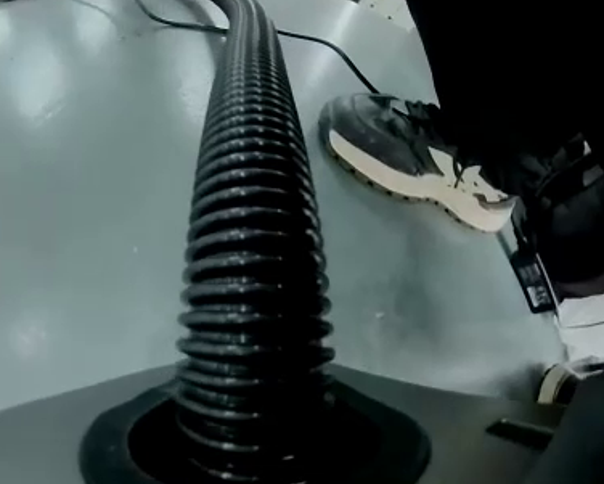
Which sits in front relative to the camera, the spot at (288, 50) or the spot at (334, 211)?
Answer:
spot at (334, 211)
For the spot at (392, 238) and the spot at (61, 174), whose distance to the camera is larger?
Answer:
spot at (392, 238)
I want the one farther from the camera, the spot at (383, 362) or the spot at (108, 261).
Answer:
spot at (383, 362)
